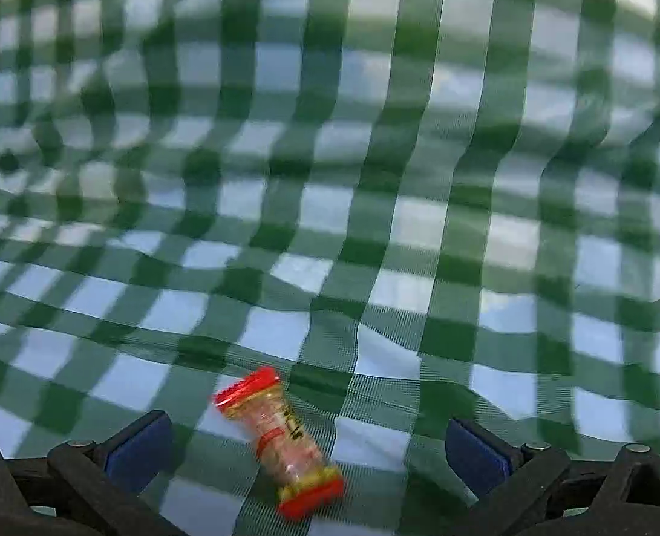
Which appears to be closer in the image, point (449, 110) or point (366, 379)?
point (366, 379)

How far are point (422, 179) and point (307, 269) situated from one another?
0.301 feet

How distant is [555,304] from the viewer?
231 millimetres

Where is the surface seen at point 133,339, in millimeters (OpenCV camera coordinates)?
(-102, 36, 217)

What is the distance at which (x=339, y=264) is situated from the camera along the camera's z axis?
26.1cm

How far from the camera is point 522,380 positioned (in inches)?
7.46

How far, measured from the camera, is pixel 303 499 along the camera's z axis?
0.145 metres

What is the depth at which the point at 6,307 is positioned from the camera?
236mm

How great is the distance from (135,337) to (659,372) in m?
0.280

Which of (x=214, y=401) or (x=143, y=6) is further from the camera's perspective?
(x=143, y=6)

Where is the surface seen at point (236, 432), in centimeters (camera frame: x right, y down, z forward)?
(-3.9, 6.8, 17.5)

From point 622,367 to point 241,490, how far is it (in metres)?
0.194

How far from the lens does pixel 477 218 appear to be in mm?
265

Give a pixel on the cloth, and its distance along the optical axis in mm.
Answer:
(374, 148), 276 mm

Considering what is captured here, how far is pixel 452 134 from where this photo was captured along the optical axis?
0.265 m

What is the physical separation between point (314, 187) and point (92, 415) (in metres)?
0.187

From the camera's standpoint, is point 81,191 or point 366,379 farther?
point 81,191

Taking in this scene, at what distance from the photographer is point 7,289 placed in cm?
25.1
